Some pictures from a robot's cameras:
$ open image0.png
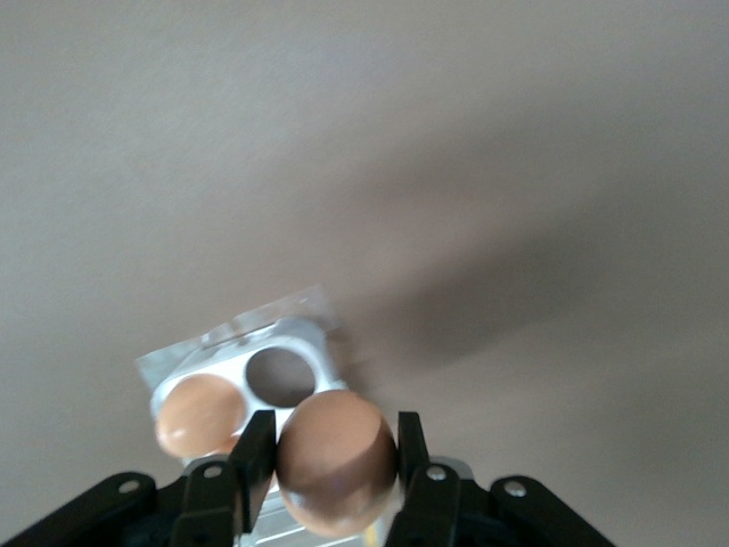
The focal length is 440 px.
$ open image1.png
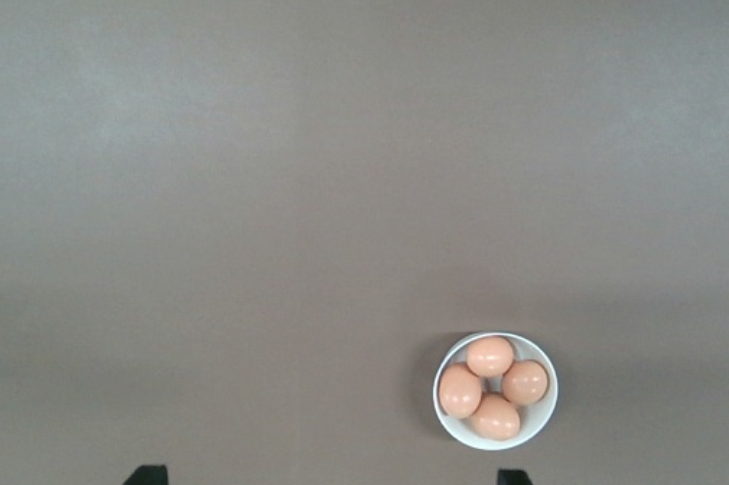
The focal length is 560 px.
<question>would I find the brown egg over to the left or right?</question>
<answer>Right.</answer>
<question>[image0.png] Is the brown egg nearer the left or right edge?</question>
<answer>Left.</answer>
